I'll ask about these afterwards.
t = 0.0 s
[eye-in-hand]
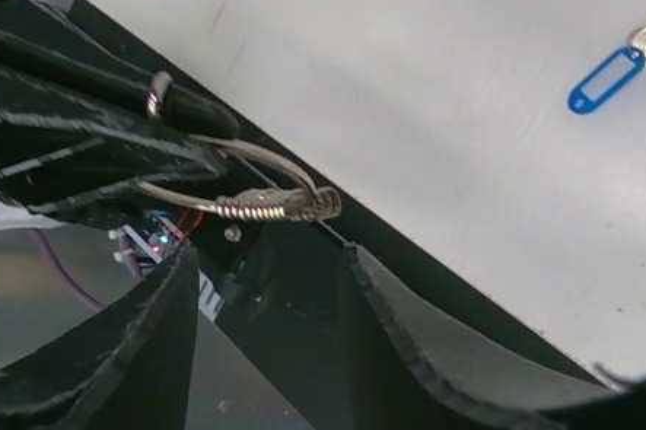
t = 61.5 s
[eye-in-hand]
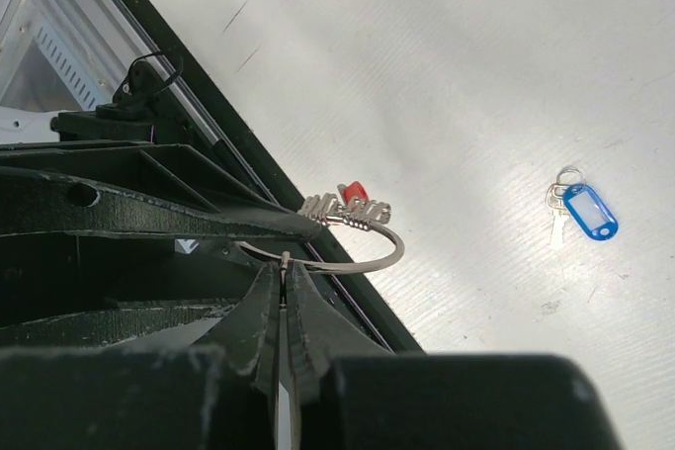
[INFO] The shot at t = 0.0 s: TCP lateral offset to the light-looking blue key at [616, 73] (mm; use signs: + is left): -202
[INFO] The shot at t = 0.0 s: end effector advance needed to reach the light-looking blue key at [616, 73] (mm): 199
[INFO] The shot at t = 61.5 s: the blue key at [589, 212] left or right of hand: right
